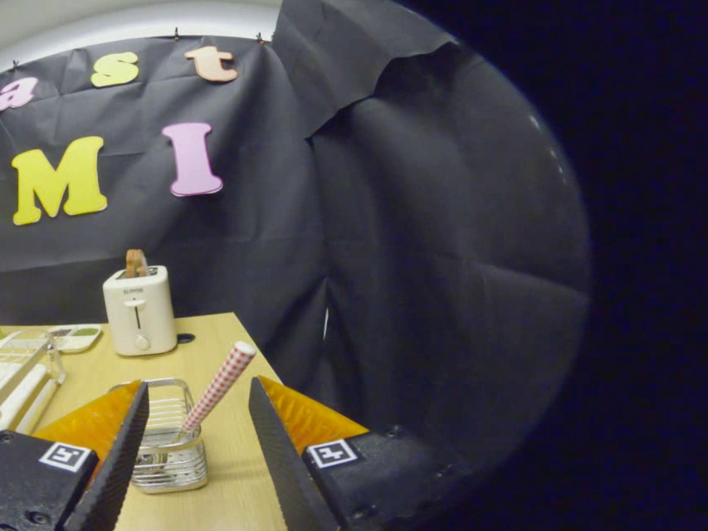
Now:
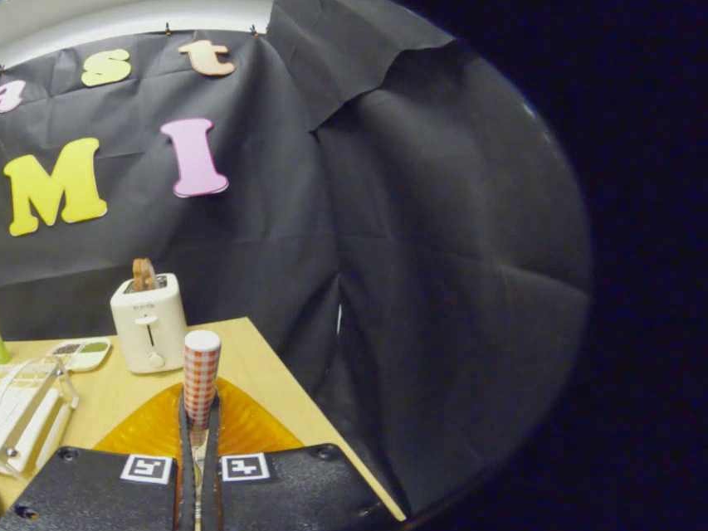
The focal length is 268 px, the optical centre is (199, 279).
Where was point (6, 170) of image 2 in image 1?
[13, 163]
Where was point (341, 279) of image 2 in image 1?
[329, 282]
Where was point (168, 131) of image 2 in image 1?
[168, 133]
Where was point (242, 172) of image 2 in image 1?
[237, 175]
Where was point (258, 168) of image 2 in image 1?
[253, 172]
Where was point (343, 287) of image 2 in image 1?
[330, 291]
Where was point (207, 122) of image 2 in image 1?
[206, 126]
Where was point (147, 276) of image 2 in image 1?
[139, 265]
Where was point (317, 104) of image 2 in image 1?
[313, 112]
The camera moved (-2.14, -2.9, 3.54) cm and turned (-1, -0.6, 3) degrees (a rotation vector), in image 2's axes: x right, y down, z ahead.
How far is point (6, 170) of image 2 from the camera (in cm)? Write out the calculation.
Same point in image 1: (13, 163)
Lens distortion: too large to triangulate
Depth by eye ≈ 66.3 cm
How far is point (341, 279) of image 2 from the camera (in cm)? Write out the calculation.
Same point in image 1: (329, 282)
Lens distortion: too large to triangulate
Depth by eye ≈ 80.7 cm
